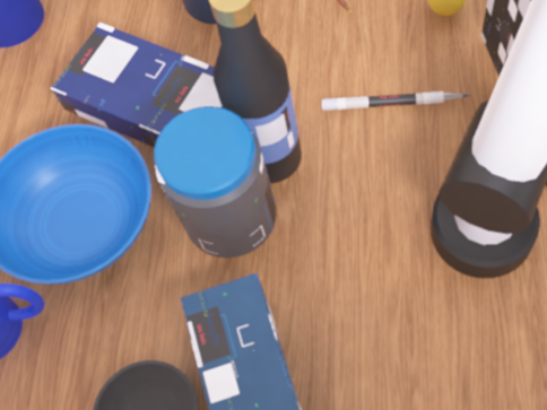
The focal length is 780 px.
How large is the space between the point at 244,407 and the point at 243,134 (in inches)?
8.12

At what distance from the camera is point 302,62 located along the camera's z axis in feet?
2.62

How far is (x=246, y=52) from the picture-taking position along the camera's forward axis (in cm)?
58.4

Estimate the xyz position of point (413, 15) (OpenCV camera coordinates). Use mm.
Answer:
(146, -199, 809)

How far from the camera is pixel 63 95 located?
2.528ft

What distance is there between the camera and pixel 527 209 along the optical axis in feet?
1.80

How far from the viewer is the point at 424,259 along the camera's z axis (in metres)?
0.69

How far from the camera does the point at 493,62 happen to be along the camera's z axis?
77.0 centimetres

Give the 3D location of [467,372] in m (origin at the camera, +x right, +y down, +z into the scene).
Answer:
(0.162, 0.140, 0.644)

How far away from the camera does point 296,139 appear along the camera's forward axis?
71.1cm

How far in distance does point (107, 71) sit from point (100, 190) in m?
0.12

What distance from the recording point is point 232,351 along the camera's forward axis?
0.60 metres

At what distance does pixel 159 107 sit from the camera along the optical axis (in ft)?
2.45

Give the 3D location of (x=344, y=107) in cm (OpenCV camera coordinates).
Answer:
(6.9, -9.5, 76.3)
